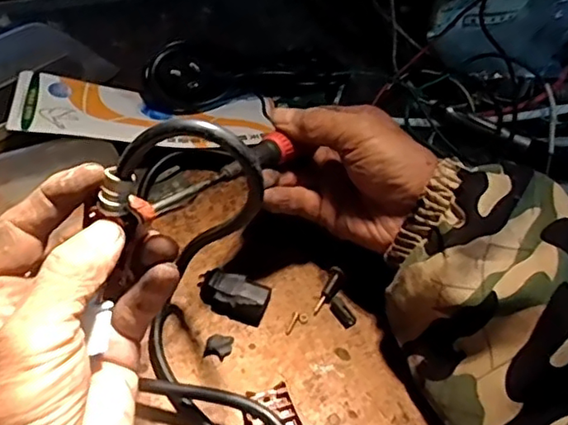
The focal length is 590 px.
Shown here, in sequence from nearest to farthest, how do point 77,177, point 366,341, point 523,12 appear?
point 77,177 < point 366,341 < point 523,12

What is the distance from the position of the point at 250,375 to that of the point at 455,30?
433mm

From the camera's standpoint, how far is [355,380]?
1.200 feet

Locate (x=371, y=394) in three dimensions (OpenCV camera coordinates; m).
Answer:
(0.053, 0.108, 0.361)

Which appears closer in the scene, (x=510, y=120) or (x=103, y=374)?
(x=103, y=374)

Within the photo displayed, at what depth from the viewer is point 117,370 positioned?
0.948ft

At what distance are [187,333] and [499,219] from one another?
201mm

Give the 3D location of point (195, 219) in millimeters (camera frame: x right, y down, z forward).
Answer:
(-64, 5, 437)

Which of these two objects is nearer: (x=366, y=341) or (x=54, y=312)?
(x=54, y=312)

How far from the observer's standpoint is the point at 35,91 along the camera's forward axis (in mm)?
462

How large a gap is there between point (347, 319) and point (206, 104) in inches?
9.03

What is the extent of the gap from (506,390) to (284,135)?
0.633 feet

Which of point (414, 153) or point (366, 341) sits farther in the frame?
point (366, 341)

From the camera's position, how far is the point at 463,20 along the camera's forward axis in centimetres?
60.8

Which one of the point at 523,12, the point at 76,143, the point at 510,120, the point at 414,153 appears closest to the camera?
the point at 414,153

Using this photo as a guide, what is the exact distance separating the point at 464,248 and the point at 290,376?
132mm

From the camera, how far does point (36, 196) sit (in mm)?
271

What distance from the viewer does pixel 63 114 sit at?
0.451m

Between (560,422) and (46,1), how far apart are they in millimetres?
602

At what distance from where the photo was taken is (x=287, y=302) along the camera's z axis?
39.8cm

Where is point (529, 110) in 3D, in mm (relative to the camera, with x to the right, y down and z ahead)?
(215, -89, 504)

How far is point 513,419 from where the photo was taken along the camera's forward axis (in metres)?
0.309

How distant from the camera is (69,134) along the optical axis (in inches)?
16.85
